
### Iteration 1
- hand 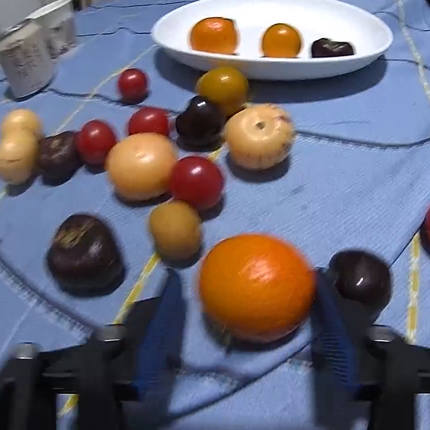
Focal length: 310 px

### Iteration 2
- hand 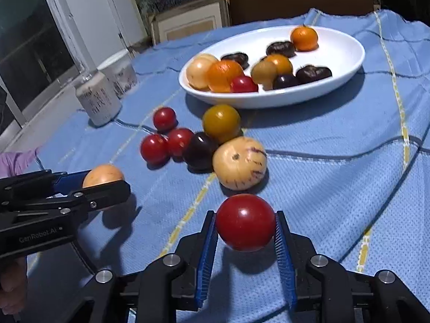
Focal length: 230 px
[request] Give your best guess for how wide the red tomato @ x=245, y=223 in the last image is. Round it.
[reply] Best guess: 1 inch.
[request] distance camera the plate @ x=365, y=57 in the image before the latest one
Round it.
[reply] I'd say 8 inches.
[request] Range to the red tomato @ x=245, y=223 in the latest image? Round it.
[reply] The red tomato @ x=245, y=223 in the latest image sits about 4 inches away.
